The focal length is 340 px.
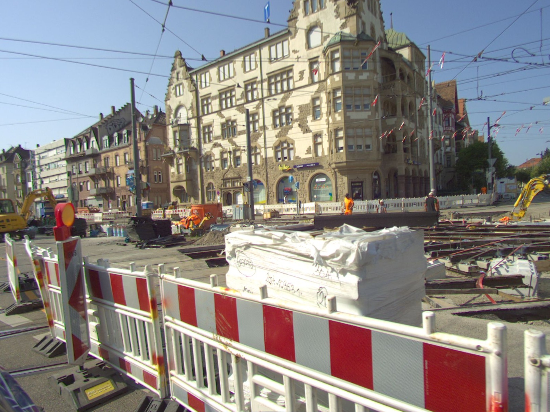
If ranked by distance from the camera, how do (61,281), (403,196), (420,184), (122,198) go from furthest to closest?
(122,198) → (420,184) → (403,196) → (61,281)

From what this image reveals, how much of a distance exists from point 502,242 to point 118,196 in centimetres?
5842

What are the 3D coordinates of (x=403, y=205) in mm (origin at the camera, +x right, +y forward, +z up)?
(10958, 29334, 67)

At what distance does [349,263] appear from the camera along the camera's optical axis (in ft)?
32.4

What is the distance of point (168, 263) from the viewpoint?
33.4 ft

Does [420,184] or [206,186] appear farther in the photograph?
[206,186]

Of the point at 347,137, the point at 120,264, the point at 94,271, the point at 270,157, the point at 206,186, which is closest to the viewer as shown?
the point at 94,271

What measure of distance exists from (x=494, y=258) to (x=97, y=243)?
18.3 m

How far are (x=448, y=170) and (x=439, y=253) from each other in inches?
2383

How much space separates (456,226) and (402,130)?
22.7 m

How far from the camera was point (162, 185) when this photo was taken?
54.3 meters

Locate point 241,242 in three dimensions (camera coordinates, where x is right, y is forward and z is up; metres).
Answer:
(-1.33, 13.36, -1.39)

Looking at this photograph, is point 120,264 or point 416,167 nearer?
point 120,264

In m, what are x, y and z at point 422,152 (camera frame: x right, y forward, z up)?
(17.97, 41.87, 6.29)

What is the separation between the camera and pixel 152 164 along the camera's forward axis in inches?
2091

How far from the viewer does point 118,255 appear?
1281 cm

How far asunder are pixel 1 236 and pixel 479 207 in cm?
3329

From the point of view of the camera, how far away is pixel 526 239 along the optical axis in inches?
408

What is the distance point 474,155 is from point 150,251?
5750 cm

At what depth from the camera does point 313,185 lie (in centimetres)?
3534

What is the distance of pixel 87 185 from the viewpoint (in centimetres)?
6510

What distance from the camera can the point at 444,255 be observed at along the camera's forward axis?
907cm
